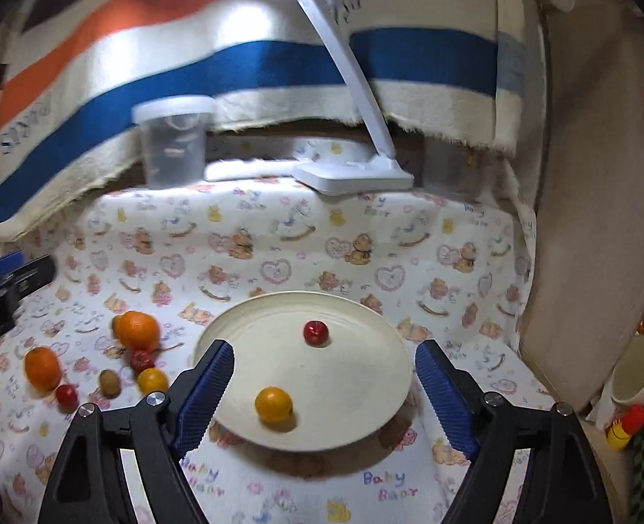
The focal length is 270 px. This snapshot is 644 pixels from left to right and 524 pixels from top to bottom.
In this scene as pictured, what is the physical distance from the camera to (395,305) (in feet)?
1.013

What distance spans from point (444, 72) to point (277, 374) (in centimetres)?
31.7

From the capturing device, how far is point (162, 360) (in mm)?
224

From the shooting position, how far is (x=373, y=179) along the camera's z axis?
27.0 centimetres

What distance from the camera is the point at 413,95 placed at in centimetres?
21.9

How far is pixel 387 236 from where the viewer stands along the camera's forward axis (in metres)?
0.290

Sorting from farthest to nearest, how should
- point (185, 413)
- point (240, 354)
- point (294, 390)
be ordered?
1. point (240, 354)
2. point (294, 390)
3. point (185, 413)

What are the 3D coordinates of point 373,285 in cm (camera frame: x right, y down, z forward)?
(6.0, 2.7, 31.0)

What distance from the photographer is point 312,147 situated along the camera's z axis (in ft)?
1.160

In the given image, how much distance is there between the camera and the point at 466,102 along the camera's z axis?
194 millimetres

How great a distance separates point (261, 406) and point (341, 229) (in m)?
0.190

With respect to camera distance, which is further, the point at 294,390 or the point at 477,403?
the point at 294,390

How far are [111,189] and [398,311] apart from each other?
402 millimetres

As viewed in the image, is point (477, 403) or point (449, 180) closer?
point (477, 403)

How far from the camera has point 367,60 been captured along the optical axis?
0.224m

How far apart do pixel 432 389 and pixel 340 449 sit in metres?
0.121

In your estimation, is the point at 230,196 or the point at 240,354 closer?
the point at 240,354

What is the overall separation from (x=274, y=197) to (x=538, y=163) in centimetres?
34.4

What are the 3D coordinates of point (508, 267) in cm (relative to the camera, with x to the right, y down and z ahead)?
(24.8, 0.6, 30.0)

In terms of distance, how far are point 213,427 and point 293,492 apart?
0.080 metres

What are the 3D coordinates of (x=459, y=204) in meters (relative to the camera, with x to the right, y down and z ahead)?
(0.161, -0.069, 0.286)

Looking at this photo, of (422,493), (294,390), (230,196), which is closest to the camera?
(422,493)

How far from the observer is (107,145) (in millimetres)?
228
